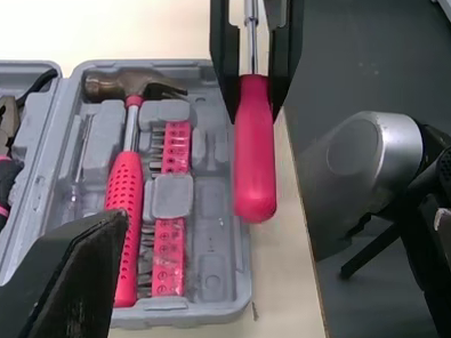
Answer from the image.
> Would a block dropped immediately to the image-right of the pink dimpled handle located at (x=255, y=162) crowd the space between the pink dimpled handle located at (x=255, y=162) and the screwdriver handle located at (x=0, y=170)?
No.
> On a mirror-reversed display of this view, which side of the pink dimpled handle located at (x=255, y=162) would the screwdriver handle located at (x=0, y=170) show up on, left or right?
Right.
